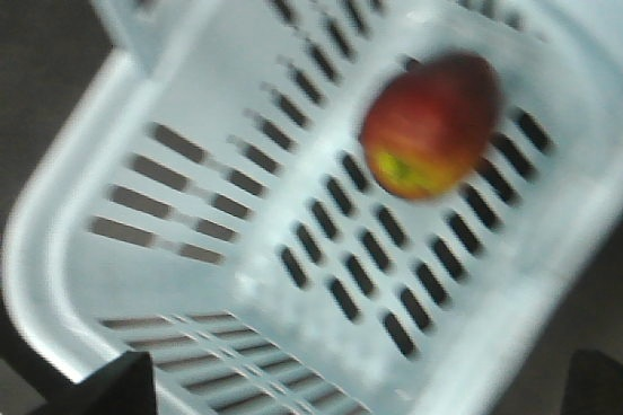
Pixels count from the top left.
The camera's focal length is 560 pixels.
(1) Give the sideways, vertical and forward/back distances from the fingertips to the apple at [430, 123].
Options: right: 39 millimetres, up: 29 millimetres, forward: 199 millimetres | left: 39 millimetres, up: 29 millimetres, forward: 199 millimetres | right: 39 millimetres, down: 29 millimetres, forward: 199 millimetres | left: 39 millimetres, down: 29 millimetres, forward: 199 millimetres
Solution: right: 39 millimetres, up: 29 millimetres, forward: 199 millimetres
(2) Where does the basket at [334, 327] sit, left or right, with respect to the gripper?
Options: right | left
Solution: left
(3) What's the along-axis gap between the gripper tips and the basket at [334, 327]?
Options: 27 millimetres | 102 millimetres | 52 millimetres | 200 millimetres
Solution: 200 millimetres
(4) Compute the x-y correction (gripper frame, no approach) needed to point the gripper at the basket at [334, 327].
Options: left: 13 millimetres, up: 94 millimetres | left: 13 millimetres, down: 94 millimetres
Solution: left: 13 millimetres, down: 94 millimetres
